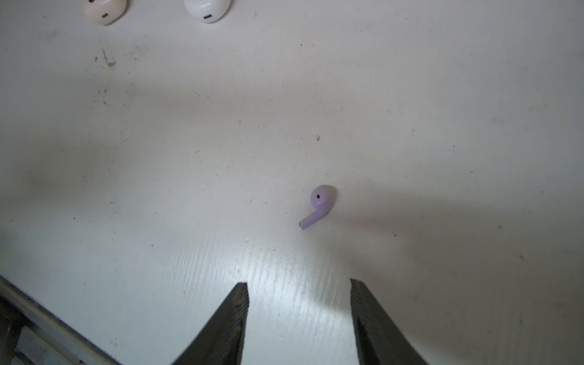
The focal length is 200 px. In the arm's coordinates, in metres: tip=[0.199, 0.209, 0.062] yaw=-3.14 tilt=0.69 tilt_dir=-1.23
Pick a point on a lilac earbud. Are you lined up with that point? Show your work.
Lilac earbud: pixel (321, 196)
Spot straight below the gripper: (317, 268)
Offset right in the image ≈ 0.004 m
Offset up in the image ≈ 0.047 m
Image right, in the arm's axes = (cos(yaw), sin(yaw)) = (cos(-3.14), sin(-3.14)) = (-1.000, -0.002)
Image up, in the arm's axes = (-sin(yaw), cos(yaw)) = (0.002, -1.000)
Move = offset right · image right + offset up · image up = 0.004 · (-1.000, -0.002) + 0.047 · (0.002, -1.000) = (-0.004, -0.047) m
New position = tip + move = (0.199, 0.209) + (-0.004, -0.047) = (0.195, 0.162) m
Distance to move = √((-0.004)² + (-0.047)²) = 0.047 m
Lined up (within 0.02 m)? 0.047 ≥ 0.02, so no
